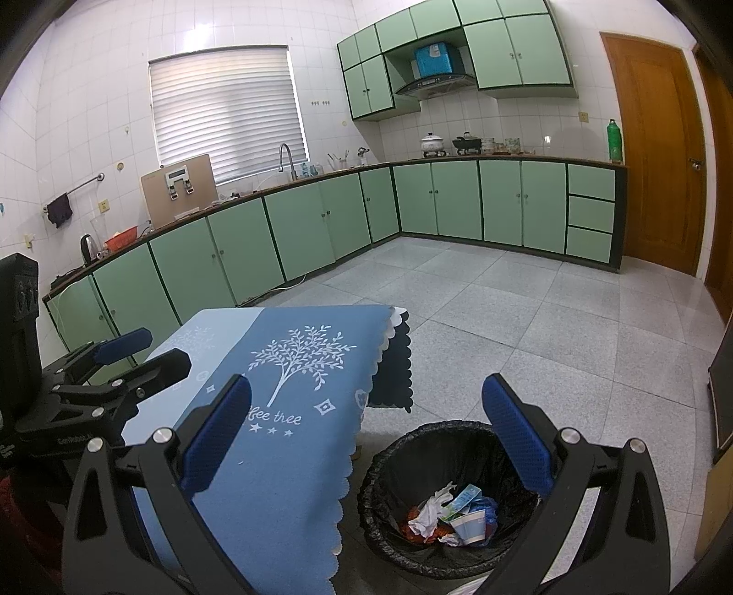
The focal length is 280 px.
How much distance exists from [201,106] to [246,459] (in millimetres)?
2569

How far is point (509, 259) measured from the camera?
1.88 meters

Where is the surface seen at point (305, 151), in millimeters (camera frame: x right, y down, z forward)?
(-599, -1443, 2416)

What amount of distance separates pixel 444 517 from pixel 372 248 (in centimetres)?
233.2

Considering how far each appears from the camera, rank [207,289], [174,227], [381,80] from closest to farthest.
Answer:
[174,227] → [207,289] → [381,80]

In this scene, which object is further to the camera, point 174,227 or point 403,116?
point 403,116

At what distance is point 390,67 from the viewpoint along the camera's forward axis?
2.06 meters

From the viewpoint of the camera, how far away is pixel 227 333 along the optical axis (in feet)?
2.00

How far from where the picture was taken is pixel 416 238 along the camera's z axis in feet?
8.76

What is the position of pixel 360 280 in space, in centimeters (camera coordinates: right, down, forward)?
(-4.7, -13.5, 200.5)

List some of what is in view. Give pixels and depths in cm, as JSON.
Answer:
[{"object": "tablecloth", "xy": [276, 388], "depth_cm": 42.4}]

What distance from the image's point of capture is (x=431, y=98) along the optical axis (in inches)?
90.41

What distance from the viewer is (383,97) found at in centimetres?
224.0

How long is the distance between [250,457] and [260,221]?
5.884 feet

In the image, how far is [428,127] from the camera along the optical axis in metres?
2.51

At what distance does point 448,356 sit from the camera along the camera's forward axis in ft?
3.77

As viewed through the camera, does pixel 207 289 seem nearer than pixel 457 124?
Yes

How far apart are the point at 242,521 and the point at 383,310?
0.47 meters
